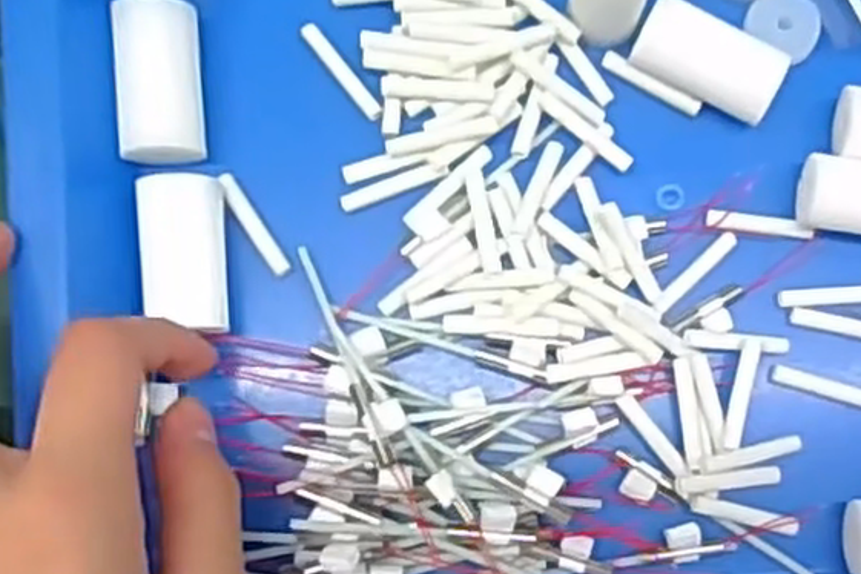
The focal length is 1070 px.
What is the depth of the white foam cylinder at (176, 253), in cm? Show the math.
Endpoints: (181, 172), (188, 329)
Actual size ≈ 4.1 cm
Size in pixels = √((188 − 181)² + (329 − 172)²) = 157 px
Distance from the camera = focal length × actual size / size in pixels = 1070 × 4.1 / 157 = 27.9 cm
